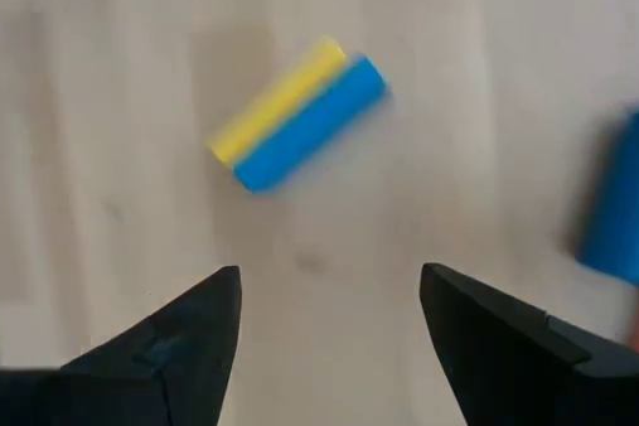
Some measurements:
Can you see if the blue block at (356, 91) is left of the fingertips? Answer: No
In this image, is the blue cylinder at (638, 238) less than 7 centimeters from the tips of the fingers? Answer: No
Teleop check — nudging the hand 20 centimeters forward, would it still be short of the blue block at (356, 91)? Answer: No
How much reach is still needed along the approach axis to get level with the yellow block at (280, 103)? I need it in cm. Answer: 8.8 centimeters
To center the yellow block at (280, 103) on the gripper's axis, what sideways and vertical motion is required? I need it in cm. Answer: Left by 1.5 centimeters, up by 4.1 centimeters
